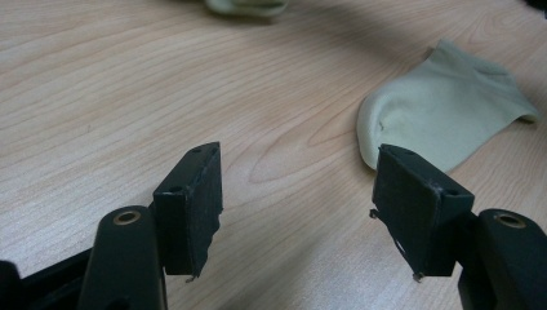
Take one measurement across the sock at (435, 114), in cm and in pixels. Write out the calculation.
Physical size ≈ 7.1 cm
Edge pixels: (406, 74), (466, 157)
Size in pixels = √((466 − 406)² + (157 − 74)²) = 102 px
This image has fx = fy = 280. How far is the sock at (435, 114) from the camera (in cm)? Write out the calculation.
Depth = focal length × physical size ÷ size in pixels = 280 × 7.1 ÷ 102 = 19.5 cm
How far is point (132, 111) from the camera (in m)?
0.135
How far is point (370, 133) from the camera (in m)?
0.156
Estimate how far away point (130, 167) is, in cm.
12.0
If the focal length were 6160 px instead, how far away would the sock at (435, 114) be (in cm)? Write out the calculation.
Depth = focal length × physical size ÷ size in pixels = 6160 × 7.1 ÷ 102 = 428.8 cm
